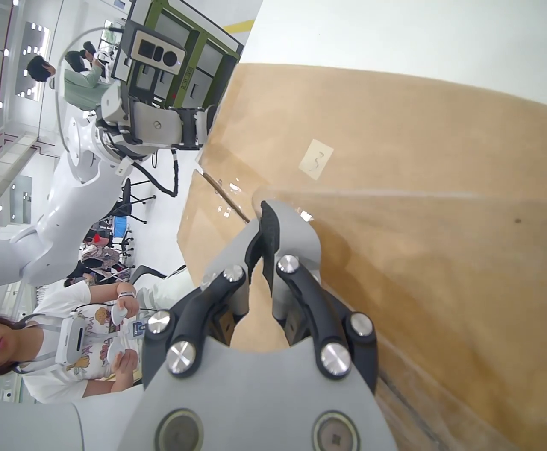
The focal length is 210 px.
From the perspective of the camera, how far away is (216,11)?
2352mm

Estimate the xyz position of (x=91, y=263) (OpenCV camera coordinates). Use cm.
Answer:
(-282.2, 70.2, 320.3)

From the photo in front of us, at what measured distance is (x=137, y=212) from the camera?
353.6 cm

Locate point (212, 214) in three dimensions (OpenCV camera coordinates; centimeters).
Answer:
(-5.7, -0.5, 21.7)

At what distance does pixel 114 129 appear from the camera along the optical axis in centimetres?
19.3

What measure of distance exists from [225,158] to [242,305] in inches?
6.02

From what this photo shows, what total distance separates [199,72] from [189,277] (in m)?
1.684

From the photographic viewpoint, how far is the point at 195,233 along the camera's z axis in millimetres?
242

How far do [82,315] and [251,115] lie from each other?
1.000m

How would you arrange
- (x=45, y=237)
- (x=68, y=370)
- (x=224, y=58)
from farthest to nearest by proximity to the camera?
1. (x=224, y=58)
2. (x=68, y=370)
3. (x=45, y=237)

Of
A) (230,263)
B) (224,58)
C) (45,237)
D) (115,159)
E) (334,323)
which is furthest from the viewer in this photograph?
(224,58)

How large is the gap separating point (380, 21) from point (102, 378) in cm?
126.9

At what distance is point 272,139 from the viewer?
0.514ft

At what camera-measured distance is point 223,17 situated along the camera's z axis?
216.0cm

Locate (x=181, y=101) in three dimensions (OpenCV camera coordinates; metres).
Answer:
(-0.665, -0.937, 1.570)

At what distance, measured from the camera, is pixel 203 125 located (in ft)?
0.784

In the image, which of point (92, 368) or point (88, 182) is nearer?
point (88, 182)

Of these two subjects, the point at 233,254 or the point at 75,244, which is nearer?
the point at 233,254

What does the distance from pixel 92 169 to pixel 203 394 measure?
373 millimetres

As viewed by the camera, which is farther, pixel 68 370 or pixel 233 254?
pixel 68 370

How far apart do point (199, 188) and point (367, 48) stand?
0.307 meters

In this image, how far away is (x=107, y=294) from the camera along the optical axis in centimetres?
82.6

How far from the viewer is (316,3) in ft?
1.118
